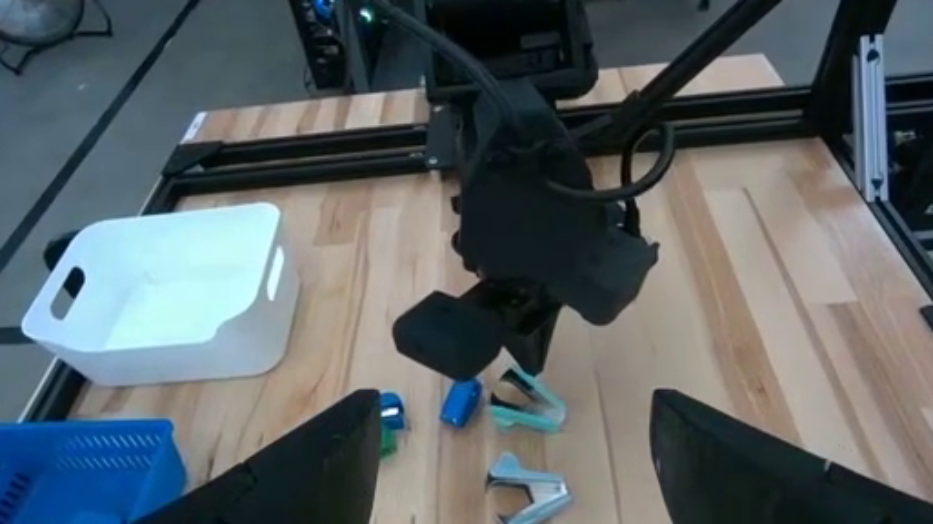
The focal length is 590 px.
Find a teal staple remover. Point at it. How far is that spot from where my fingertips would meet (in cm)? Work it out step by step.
Where the fingertips would meet: at (520, 414), depth ≈ 11.0 cm
Teal staple remover: at (541, 415), depth ≈ 43.8 cm
Ahead = object depth - fingertip depth = 43.8 - 11.0 = 32.8 cm
Right of the fingertips ≈ 4.6 cm
Down from the fingertips ≈ 5.9 cm
Distance = sqrt(ahead^2 + right^2 + down^2) = sqrt(32.8^2 + 4.6^2 + 5.9^2) = 33.6 cm
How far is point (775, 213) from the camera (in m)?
0.56
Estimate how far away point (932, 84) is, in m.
0.62
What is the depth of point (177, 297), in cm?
56.8
